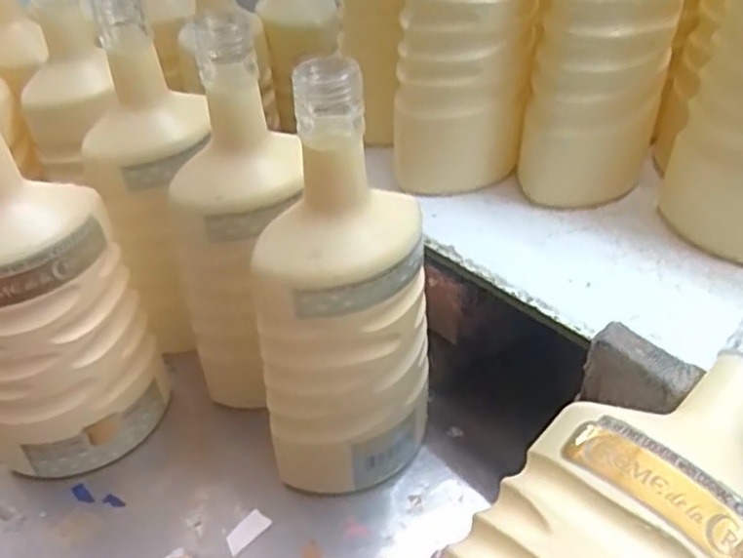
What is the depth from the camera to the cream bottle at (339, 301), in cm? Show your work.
Edge pixels: (328, 56), (348, 493)
True size parallel to the image plane: about 23.2 cm
Size in the image = sqrt((348 - 328)^2 + (493 - 56)^2) = 437 px
Focal length: about 690 px
Depth = focal length * true size / size in the image = 690 * 23.2 / 437 = 36.6 cm
